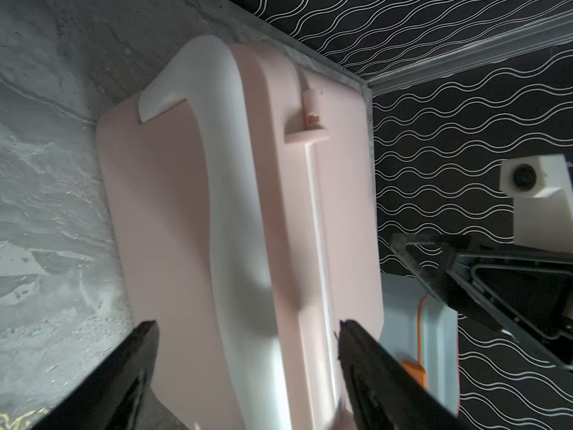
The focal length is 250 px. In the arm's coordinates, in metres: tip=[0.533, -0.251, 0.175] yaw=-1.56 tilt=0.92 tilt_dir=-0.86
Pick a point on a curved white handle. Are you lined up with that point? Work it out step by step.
Curved white handle: at (201, 77)
Going straight down, the gripper lands at: (144, 285)
Offset right in the image: about -0.017 m, ignoring height (the point only appears right of the landing spot because of the viewpoint)
Offset up in the image: about 0.093 m
Image right, in the arm's axes = (cos(yaw), sin(yaw)) = (cos(-1.56), sin(-1.56)) = (0.011, -1.000)
Image up, in the arm's axes = (-sin(yaw), cos(yaw)) = (1.000, 0.011)
Move = offset right * image right + offset up * image up = -0.017 * (0.011, -1.000) + 0.093 * (1.000, 0.011) = (0.093, 0.018) m
Target = tip + move = (0.533, -0.251) + (0.093, 0.018) = (0.626, -0.233) m
Length of the move = sqrt(0.093^2 + 0.018^2) = 0.095 m
Lined up (within 0.02 m)? 0.095 >= 0.02, so no
